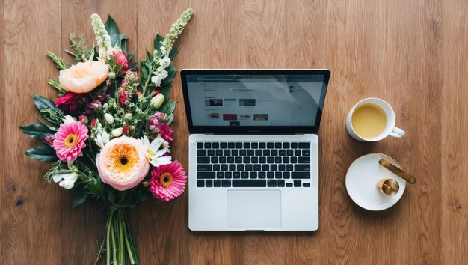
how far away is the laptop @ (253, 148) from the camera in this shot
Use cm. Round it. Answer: 112cm.
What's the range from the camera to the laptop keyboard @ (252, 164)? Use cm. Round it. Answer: 112cm.
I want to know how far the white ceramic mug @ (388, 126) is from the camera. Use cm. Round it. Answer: 110cm.
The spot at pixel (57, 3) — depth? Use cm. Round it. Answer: 115cm.
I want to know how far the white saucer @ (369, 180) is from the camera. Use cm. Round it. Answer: 113cm.
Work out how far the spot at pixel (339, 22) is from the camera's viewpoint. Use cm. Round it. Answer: 116cm.
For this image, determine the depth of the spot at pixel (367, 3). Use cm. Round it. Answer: 116cm.
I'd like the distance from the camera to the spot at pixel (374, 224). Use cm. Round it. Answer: 114cm.
